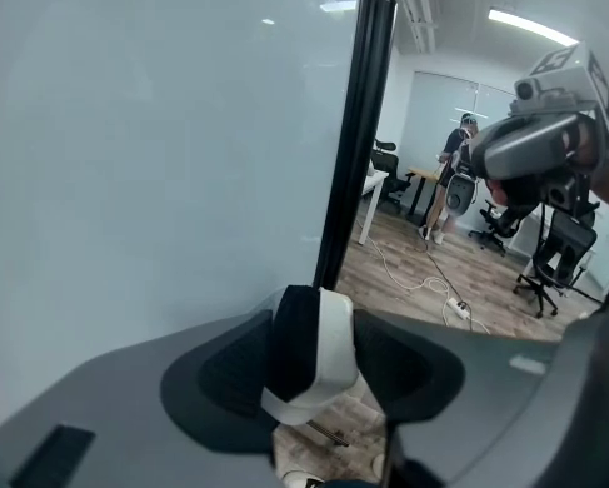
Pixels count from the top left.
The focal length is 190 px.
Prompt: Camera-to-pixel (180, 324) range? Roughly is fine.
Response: around 74mm

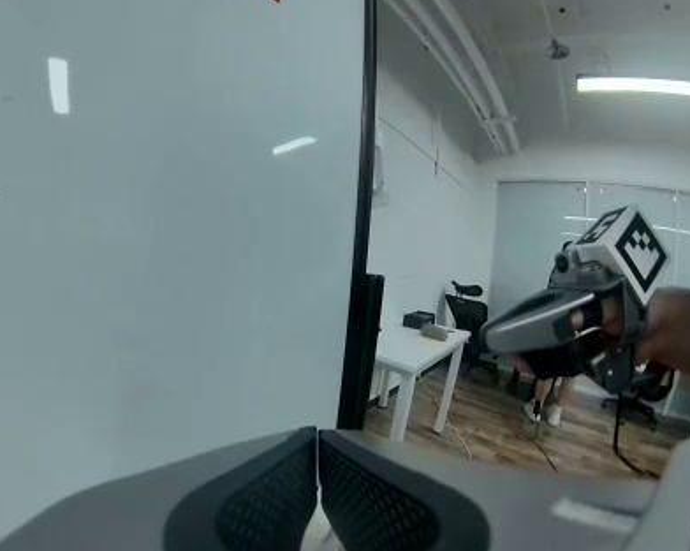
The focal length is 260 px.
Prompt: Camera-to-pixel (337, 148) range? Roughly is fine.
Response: around 223mm

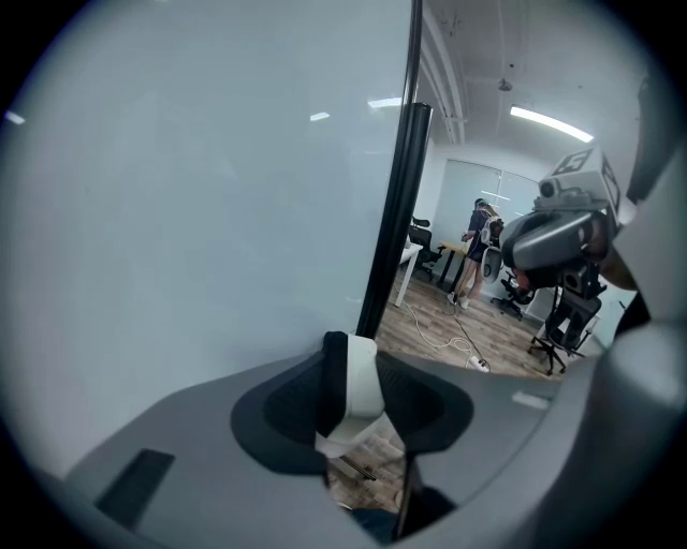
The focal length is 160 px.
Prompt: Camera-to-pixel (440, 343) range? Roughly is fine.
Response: around 1429mm

